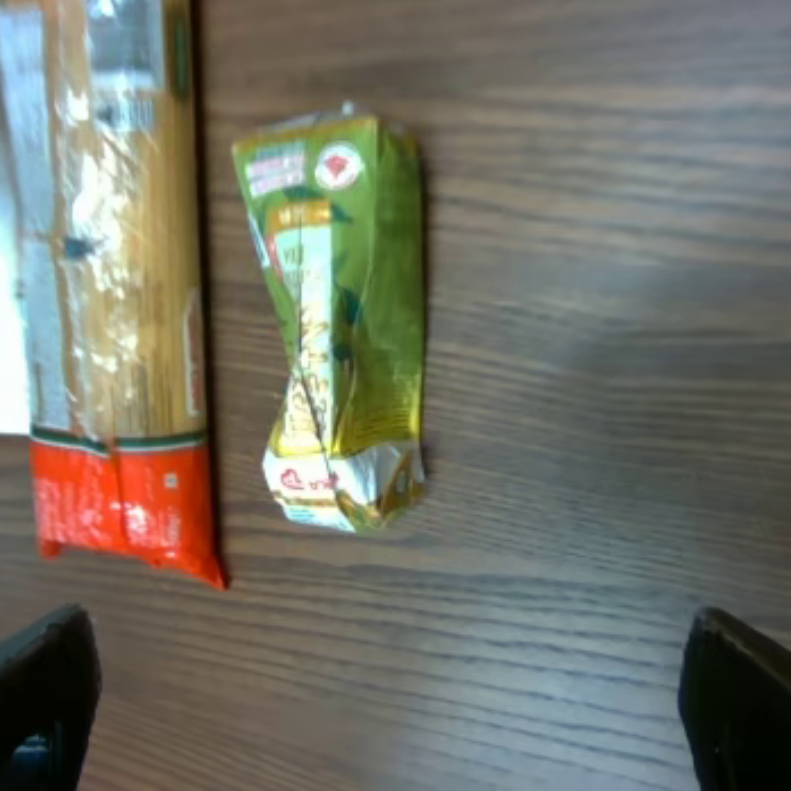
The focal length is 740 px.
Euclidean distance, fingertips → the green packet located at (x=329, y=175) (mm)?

166 mm

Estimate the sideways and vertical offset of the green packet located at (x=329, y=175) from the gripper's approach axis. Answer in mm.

left: 18 mm / up: 34 mm

